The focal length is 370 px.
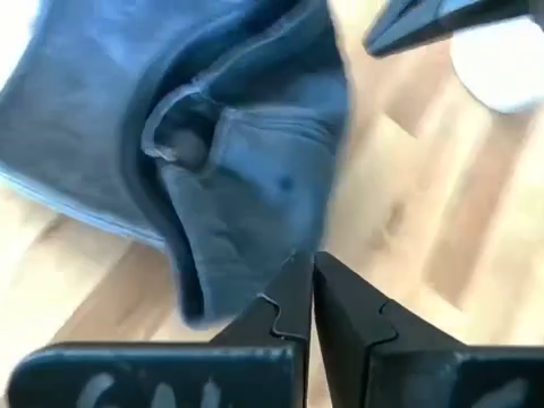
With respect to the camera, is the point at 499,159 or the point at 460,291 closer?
the point at 460,291

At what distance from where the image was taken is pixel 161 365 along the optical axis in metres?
0.04

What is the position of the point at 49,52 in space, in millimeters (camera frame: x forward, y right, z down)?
(218, -130, -88)

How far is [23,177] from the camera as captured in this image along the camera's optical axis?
0.20 metres

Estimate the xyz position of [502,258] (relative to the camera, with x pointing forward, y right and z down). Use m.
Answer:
(0.280, 0.182, 0.043)

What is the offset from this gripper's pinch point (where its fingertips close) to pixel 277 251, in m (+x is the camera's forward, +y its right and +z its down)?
(0.101, -0.011, 0.007)

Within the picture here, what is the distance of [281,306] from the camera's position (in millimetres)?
71

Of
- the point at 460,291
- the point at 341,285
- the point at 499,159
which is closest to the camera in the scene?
the point at 341,285

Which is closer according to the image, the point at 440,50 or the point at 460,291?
the point at 460,291

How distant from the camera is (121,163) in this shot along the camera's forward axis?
8.19 inches

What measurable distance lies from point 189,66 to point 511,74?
0.27 meters

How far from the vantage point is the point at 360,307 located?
0.07 meters

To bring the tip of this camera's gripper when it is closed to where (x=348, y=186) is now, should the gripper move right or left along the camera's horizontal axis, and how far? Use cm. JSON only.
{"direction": "right", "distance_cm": 4.2}

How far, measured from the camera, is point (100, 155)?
0.680 ft

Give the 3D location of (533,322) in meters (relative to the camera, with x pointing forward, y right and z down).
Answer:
(0.273, 0.201, 0.091)

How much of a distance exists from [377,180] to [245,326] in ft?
0.74

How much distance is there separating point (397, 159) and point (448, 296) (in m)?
0.11

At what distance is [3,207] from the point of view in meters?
0.21

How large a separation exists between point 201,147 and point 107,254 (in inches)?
3.25

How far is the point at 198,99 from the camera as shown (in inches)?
8.27

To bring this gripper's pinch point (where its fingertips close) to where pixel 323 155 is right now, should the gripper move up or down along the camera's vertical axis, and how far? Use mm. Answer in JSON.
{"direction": "up", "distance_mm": 49}

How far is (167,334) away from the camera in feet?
0.69

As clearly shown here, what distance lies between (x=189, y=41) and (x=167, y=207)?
102 millimetres

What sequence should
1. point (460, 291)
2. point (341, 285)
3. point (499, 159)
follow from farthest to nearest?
point (499, 159) > point (460, 291) > point (341, 285)

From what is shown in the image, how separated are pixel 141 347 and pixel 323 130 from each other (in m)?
0.20

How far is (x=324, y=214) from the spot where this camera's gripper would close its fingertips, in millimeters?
115
